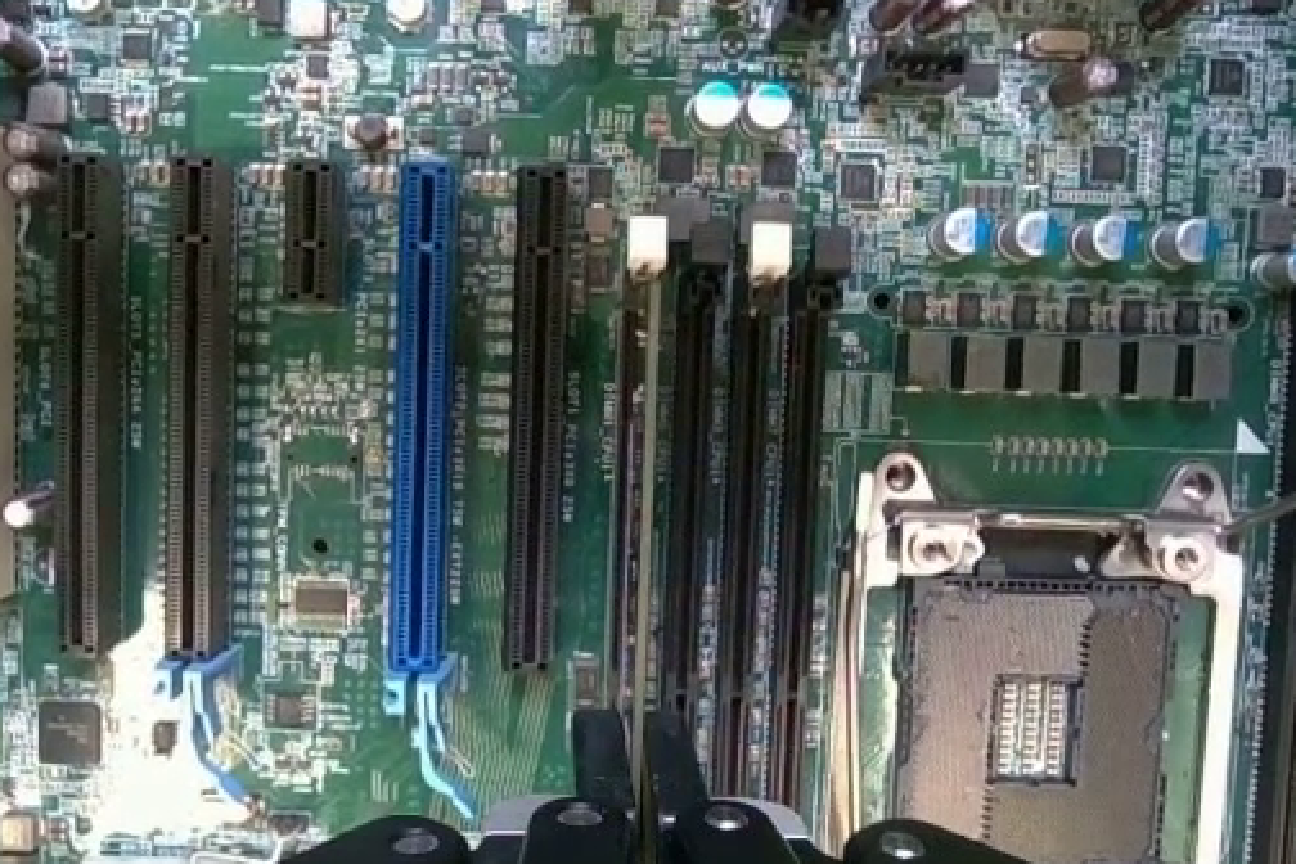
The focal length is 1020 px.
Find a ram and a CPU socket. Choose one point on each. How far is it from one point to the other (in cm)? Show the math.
Ram: pixel (633, 582), depth: about 19.0 cm
CPU socket: pixel (1042, 708), depth: about 19.0 cm
Offset in the image plane: about 8.1 cm
Depth offset = 19.0 - 19.0 = 0.0 cm
Straight-line distance = sqrt(offset in the image plane^2 + depth offset^2) = sqrt(8.1^2 + 0.0^2) = 8.1 cm
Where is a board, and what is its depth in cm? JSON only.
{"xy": [351, 474], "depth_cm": 19.0}
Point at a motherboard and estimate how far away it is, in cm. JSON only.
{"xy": [371, 119], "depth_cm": 18.3}
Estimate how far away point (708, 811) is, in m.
0.113
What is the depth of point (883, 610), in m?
0.189
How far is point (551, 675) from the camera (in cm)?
19.2
